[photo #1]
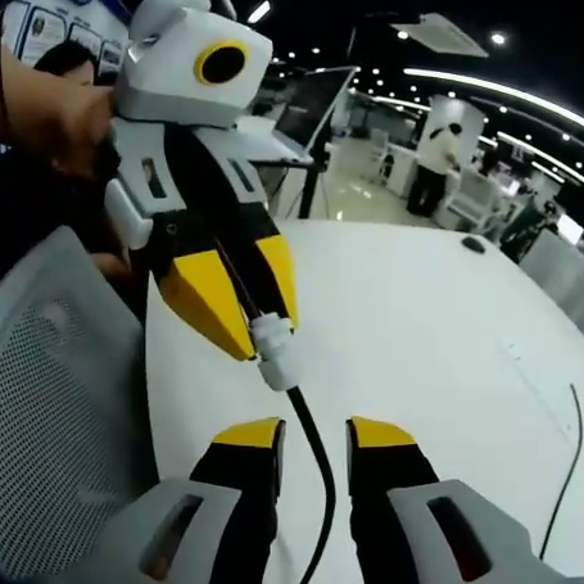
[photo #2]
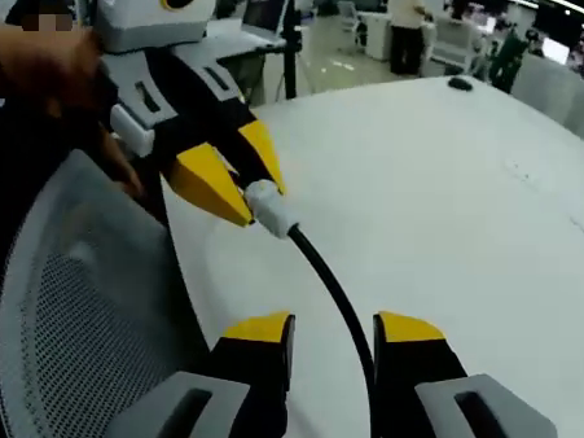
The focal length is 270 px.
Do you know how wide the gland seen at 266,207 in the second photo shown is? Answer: approximately 1.7 cm
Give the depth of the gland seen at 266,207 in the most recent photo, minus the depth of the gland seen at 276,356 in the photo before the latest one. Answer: 2.2 cm
